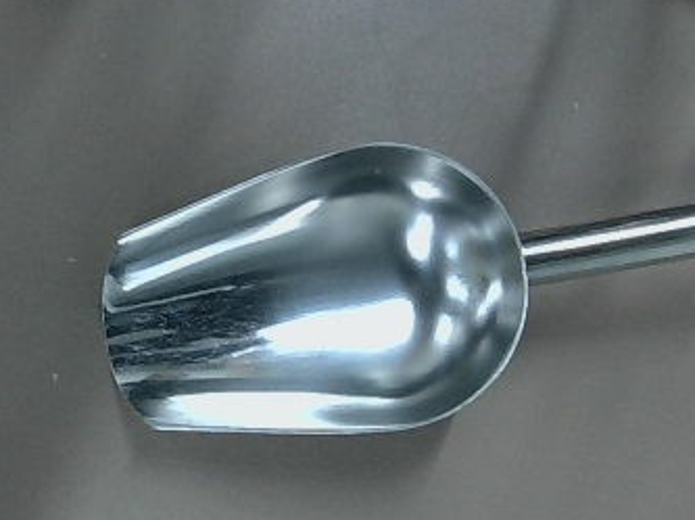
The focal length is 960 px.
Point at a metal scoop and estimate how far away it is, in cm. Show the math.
Position in the image: (337, 295)
Opposite edges: (450, 159), (450, 414)
Size in pixels = 414 - 159 = 255 px
Actual size ≈ 8.6 cm
Distance from the camera = focal length × actual size / size in pixels = 960 × 8.6 / 255 = 32.4 cm
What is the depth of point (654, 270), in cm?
37.2
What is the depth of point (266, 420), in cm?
34.1
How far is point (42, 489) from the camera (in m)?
0.346
